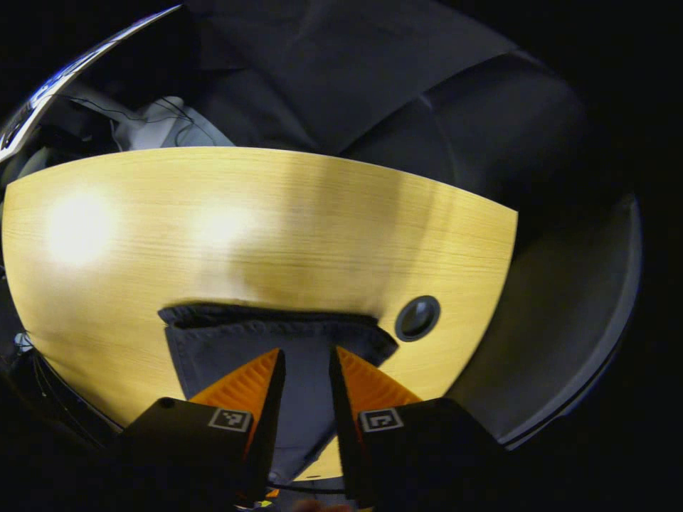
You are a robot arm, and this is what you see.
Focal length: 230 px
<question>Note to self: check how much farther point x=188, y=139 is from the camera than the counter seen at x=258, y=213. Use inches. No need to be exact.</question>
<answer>19</answer>
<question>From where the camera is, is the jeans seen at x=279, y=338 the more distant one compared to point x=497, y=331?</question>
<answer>No</answer>
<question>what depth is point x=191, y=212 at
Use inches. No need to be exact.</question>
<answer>6</answer>
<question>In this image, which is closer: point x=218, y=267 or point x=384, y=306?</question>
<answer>point x=218, y=267</answer>
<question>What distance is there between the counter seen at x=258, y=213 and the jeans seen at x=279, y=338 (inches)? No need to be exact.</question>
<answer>5</answer>
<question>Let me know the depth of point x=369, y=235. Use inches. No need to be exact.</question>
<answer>8</answer>
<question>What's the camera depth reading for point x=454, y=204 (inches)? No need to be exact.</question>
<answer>8</answer>
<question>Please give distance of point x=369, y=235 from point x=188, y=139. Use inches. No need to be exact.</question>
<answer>37</answer>
